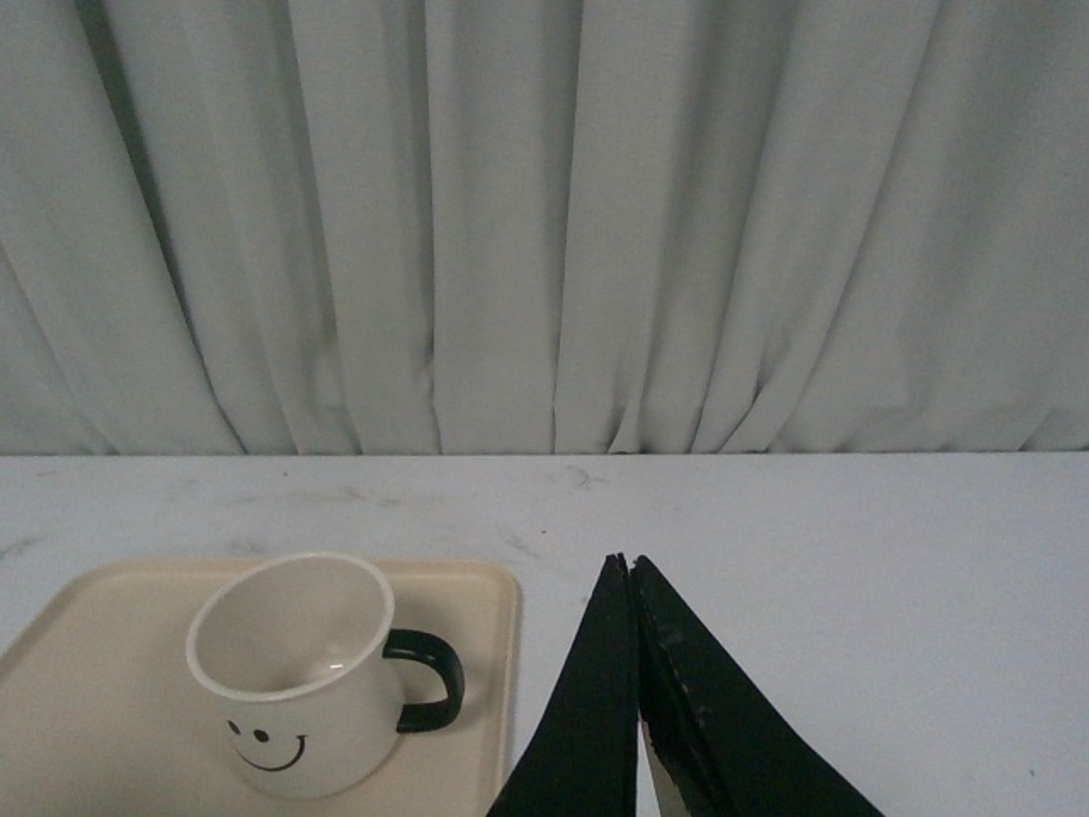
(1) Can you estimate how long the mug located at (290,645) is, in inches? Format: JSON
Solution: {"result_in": 4}
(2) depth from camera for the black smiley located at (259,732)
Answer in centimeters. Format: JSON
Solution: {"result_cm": 28}
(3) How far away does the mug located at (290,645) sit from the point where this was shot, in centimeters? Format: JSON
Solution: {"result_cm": 37}
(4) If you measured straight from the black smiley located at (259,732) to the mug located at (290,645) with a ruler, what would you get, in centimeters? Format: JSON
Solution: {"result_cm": 9}
